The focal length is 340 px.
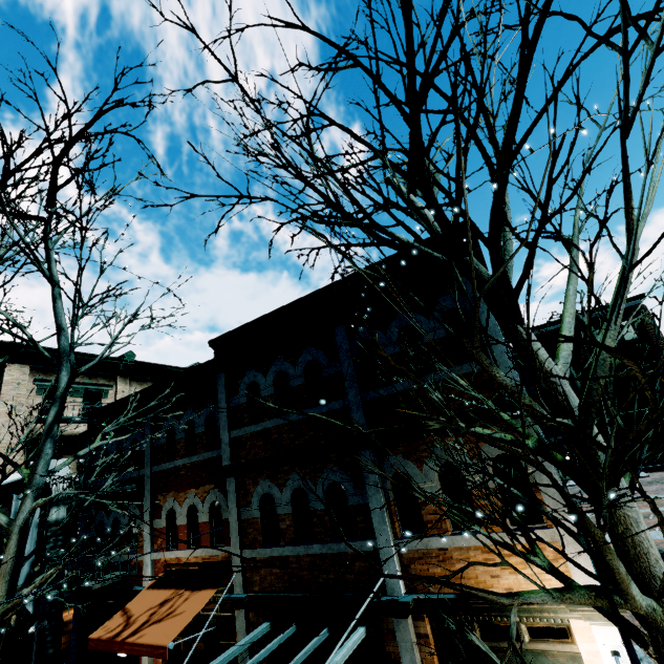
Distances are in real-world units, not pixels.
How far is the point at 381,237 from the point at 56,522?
1554 centimetres

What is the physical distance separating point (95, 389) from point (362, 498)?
18948 mm

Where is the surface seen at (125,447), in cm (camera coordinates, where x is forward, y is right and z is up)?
(1236, -759, -424)

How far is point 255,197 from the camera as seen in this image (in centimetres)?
362

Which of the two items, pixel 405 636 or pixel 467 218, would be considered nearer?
pixel 467 218

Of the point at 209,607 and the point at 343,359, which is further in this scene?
the point at 209,607

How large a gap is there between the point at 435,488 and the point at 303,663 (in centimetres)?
477

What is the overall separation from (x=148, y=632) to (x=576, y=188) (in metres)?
10.9

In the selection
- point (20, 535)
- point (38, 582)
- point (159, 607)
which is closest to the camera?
point (38, 582)

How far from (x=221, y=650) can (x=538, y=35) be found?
12475mm

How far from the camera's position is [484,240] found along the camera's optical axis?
94.8 inches

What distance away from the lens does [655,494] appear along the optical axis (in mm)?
22383

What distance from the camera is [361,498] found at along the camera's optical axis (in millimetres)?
6983

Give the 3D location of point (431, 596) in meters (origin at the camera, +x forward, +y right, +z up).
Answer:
(5.75, 1.70, -4.50)

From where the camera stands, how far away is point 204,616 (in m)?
9.15

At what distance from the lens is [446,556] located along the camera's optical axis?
19.4 ft

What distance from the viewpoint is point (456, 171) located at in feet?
8.29

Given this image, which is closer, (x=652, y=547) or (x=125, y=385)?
(x=652, y=547)

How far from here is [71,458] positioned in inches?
296

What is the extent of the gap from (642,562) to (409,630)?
5.18 metres

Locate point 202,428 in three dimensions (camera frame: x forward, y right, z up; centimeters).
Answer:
(1049, -402, -301)

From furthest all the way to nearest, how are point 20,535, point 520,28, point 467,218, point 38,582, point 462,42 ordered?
point 20,535 → point 38,582 → point 520,28 → point 462,42 → point 467,218

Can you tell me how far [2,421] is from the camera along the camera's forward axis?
15.4m
